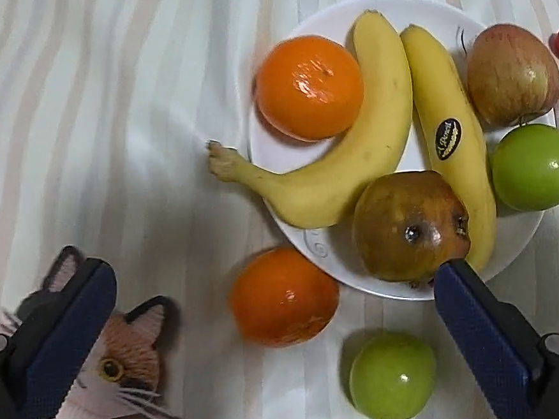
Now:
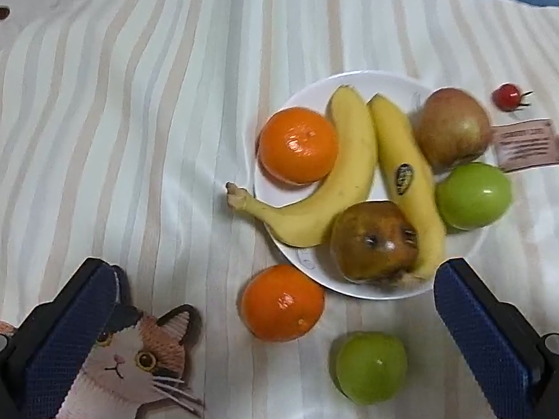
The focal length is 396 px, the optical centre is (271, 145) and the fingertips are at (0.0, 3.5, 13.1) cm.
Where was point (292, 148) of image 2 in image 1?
[303, 92]
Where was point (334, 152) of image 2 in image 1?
[357, 98]
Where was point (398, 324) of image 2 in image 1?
[428, 328]
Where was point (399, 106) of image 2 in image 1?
[441, 41]
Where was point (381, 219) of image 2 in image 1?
[424, 199]
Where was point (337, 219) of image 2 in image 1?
[363, 194]
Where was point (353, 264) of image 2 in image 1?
[384, 261]
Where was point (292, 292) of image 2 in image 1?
[297, 286]
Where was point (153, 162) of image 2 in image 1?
[116, 112]
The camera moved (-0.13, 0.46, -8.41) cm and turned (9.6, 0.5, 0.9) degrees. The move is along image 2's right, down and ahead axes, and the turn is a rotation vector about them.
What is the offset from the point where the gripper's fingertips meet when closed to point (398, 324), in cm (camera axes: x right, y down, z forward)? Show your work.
Same point in image 1: (428, 328)
Lens distortion: large, but it has little effect on this depth
Without the rotation = (428, 328) rotated by (-9.6, -0.5, -0.9) degrees = (443, 412)
Shift in y = 412 - 324 = 88 px
Pixels from centre = 412 - 145 = 267 px
Depth = (focal length * move down - pixels from centre * move ahead) / shift = (396 * 0.46 - 267 * (-8.41)) / 88 = (182.16 - (-2245.47)) / 88 = 2427.63 / 88 = 27.6 cm
Right of the camera ~ 10.0 cm
Down from the camera ~ 14.0 cm
Offset = (right, down, depth) - fingertips = (10.0, 14.0, 27.6) - (0.0, 3.5, 13.1) = (10.0, 10.5, 14.5) cm
If I closed now, would that point be between the fingertips? no
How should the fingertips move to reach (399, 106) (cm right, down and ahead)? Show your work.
Same point in image 1: (441, 41)
Lens distortion: too large to triangulate
Depth by eye ~ 35.4 cm
Right of the camera ~ 12.0 cm
Down from the camera ~ -3.7 cm
Offset = (right, down, depth) - fingertips = (12.0, -3.7, 35.4) - (0.0, 3.5, 13.1) = (12.0, -7.2, 22.3) cm
If I closed now, would that point be between the fingertips? no
